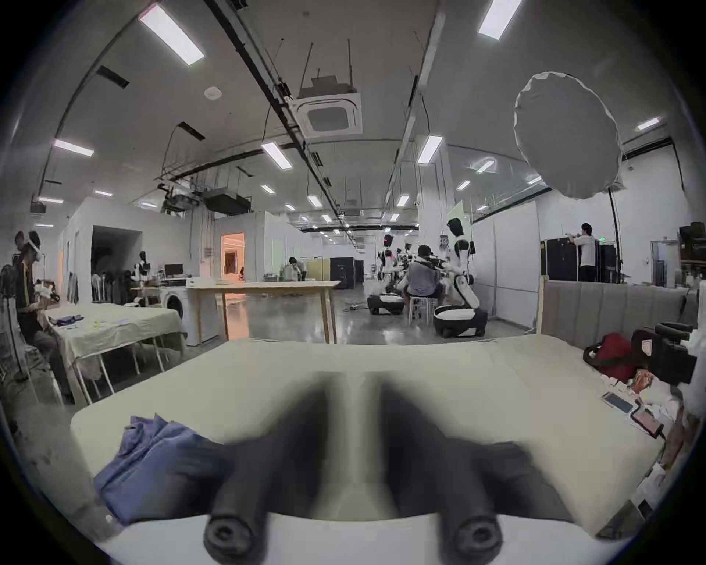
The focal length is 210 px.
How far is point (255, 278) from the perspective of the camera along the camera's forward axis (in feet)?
21.93

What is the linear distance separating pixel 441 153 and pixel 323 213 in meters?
4.84

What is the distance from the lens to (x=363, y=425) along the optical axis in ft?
1.55

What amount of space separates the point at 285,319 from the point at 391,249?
2.41 m

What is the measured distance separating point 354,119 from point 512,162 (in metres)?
6.49

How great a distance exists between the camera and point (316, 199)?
7.04m

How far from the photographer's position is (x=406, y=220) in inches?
306.69

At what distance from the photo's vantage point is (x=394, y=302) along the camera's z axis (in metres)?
3.77

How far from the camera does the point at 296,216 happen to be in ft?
26.48

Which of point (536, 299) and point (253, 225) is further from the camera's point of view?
point (253, 225)

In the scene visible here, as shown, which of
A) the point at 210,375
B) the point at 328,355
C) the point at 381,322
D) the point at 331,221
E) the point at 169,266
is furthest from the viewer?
the point at 331,221

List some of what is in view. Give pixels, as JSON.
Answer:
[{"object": "crumpled blue short-sleeved shirt", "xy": [152, 469]}]

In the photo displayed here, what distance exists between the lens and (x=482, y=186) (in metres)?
6.65

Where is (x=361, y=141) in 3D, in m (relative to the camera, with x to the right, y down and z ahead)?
(0.236, -4.249, 5.369)

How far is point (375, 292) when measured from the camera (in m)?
4.00

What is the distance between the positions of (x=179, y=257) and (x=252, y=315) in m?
4.21

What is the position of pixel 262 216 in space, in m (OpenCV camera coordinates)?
(-3.131, -2.283, 6.542)

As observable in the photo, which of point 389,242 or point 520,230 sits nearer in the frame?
point 520,230
